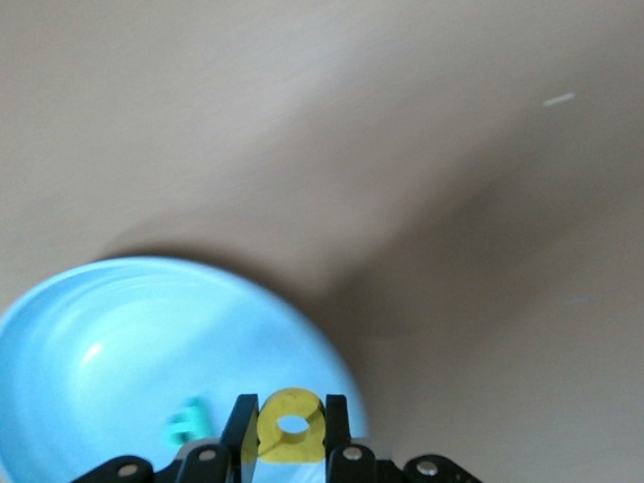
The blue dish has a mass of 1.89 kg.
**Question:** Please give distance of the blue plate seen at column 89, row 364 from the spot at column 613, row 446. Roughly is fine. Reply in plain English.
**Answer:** It's about 283 millimetres.

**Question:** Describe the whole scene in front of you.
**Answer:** A round, light blue dish sits on a plain beige surface at the lower left, with a small teal object in it. Your black gripper reaches in from the bottom edge, with a yellow piece that has a round hole through it between its fingers. Soft shadows fall across the surface, and a small pale mark shows near the upper right.

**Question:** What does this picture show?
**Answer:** It shows a black gripper with a yellow holed piece between its fingers, over a blue dish containing a small teal object on a beige surface.

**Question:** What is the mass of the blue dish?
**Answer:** The blue dish has a mass of 1.89 kg.

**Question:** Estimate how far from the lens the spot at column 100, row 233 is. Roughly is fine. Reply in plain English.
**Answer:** 214 millimetres from the camera.

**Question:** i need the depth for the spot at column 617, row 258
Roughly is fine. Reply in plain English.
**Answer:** That's 203 millimetres.

